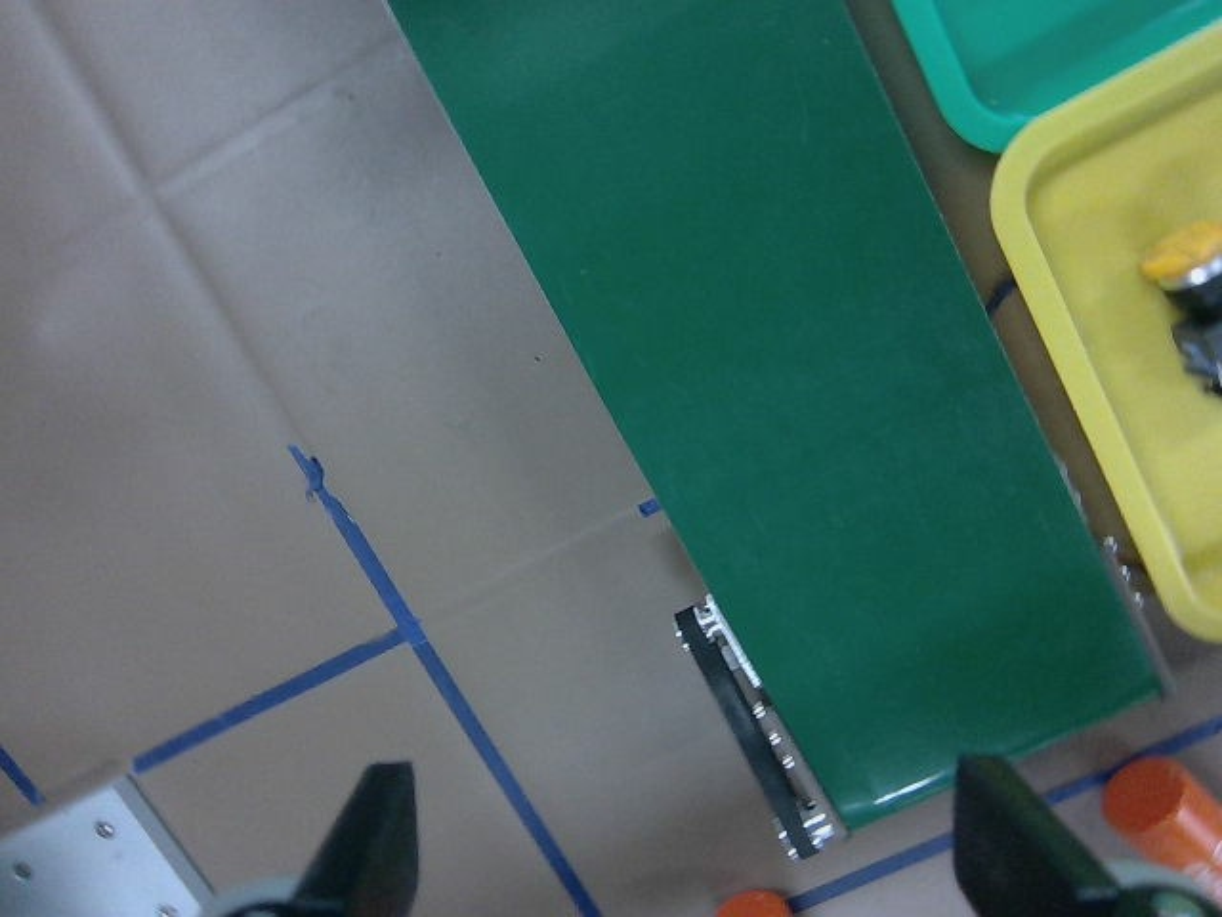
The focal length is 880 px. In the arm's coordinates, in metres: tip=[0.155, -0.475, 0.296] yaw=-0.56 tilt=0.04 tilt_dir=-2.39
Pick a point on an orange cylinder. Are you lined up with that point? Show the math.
Orange cylinder: at (1156, 803)
Where the gripper would land: (646, 495)
Offset right in the picture ≈ 0.268 m
Offset up in the picture ≈ -0.166 m
Picture right, in the arm's axes = (cos(yaw), sin(yaw)) = (cos(-0.56), sin(-0.56)) = (0.847, -0.531)
Picture up, in the arm's axes = (-sin(yaw), cos(yaw)) = (0.531, 0.847)
Move = offset right · picture right + offset up · picture up = 0.268 · (0.847, -0.531) + (-0.166) · (0.531, 0.847) = (0.139, -0.283) m
New position = tip + move = (0.155, -0.475) + (0.139, -0.283) = (0.294, -0.758) m
Length of the move = √(0.139² + (-0.283)²) = 0.315 m
Lined up (within 0.02 m)? 0.315 ≥ 0.02, so no
